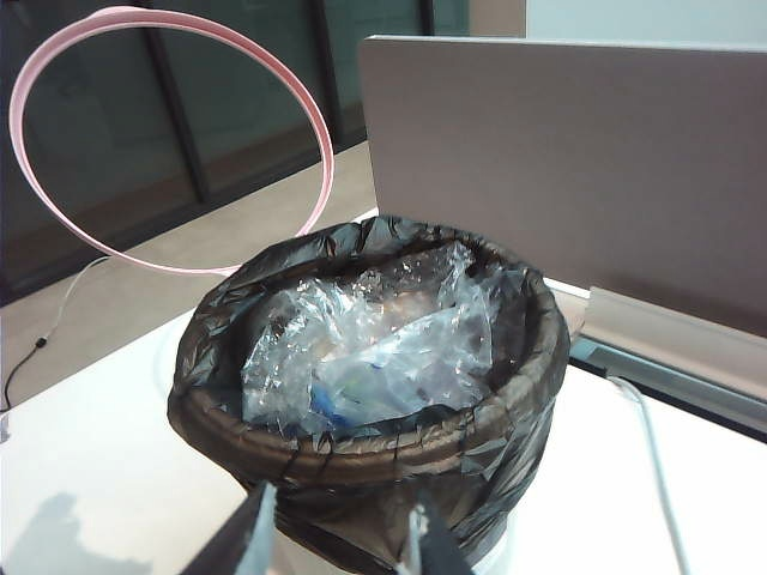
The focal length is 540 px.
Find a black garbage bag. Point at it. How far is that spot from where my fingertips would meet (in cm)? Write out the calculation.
Where the fingertips would meet: at (339, 497), depth ≈ 9.6 cm
Black garbage bag: at (350, 484), depth ≈ 25.8 cm
Forward = object depth − fingertip depth = 25.8 − 9.6 = 16.2 cm
Right of the fingertips ≈ -1.0 cm
Down from the fingertips ≈ 5.7 cm
Distance = √(forward² + right² + down²) = √(16.2² + (-1.0)² + 5.7²) = 17.2 cm
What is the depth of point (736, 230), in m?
0.586
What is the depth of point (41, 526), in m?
0.560
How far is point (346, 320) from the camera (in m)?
0.347
